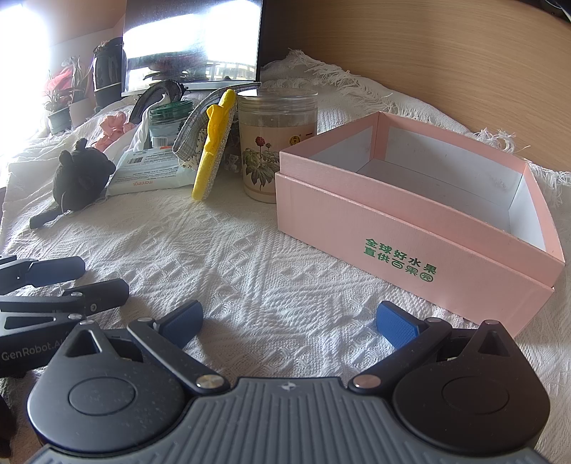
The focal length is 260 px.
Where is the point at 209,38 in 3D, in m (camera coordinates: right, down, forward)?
(-0.141, -0.355, 0.355)

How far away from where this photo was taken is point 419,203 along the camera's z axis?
0.125 meters

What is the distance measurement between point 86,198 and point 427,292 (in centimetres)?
34.3

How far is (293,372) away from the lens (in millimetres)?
119

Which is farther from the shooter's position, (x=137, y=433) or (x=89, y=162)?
(x=89, y=162)

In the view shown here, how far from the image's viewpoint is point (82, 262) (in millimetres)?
168

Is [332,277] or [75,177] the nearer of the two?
[332,277]

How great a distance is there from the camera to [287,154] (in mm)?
167

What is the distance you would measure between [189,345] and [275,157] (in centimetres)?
15.9

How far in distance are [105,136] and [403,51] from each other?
0.494 m

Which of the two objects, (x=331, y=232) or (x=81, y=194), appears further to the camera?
(x=81, y=194)

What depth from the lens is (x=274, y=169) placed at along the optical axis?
223mm

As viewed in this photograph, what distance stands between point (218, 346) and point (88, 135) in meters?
0.629

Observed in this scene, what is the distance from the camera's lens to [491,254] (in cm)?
11.0

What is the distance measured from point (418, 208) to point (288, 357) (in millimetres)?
102

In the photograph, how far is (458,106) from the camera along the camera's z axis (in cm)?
28.1

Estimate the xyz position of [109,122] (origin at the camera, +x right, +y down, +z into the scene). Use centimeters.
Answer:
(-29.9, -19.6, 33.6)

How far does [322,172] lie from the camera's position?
156 millimetres

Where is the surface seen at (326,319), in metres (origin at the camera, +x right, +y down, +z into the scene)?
(0.020, 0.044, 0.144)

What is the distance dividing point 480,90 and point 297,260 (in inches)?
13.20

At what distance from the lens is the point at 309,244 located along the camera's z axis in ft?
0.638

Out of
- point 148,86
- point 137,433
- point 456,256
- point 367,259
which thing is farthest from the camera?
point 148,86

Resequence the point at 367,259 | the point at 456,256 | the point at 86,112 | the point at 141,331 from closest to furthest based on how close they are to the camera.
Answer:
the point at 141,331 → the point at 456,256 → the point at 367,259 → the point at 86,112
